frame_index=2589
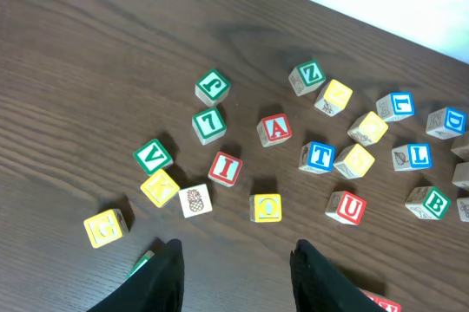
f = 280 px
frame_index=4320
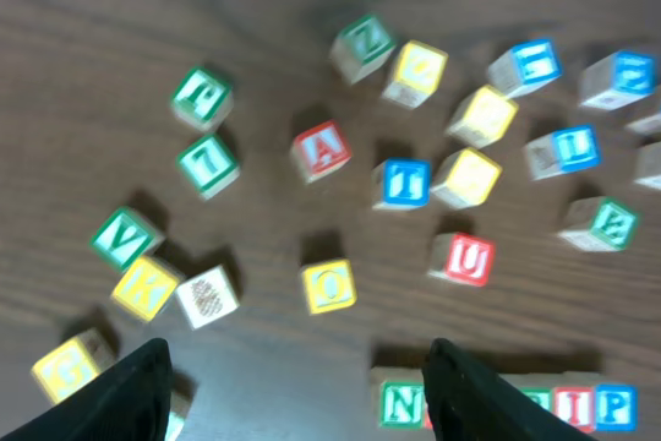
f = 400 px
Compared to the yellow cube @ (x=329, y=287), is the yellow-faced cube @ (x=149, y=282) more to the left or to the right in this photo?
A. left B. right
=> A.
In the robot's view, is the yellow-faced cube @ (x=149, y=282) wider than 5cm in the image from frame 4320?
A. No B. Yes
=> A.
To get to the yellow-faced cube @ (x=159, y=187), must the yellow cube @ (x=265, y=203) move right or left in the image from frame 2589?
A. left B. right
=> A.
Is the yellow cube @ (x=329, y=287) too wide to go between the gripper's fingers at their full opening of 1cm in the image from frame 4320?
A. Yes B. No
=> A.
